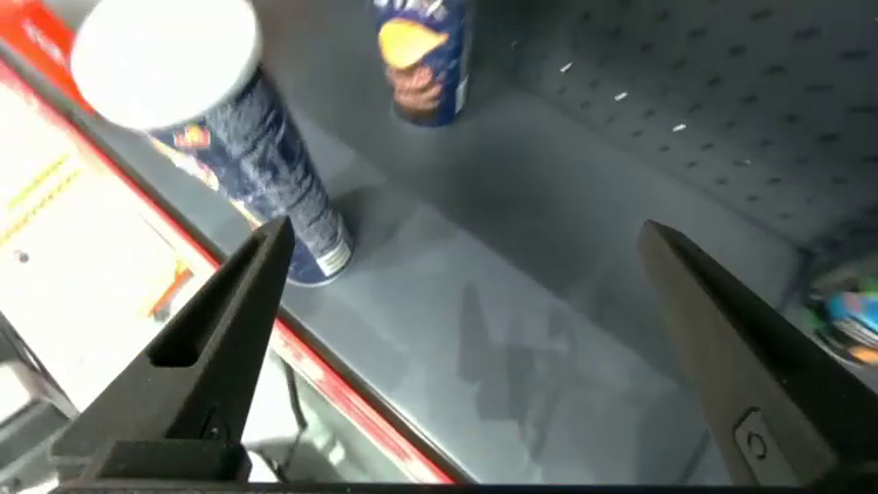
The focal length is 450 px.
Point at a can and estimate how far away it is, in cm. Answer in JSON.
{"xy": [425, 26], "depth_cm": 29.5}
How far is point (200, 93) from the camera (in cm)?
16.0
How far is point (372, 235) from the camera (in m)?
0.371
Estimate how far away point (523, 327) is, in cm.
33.4
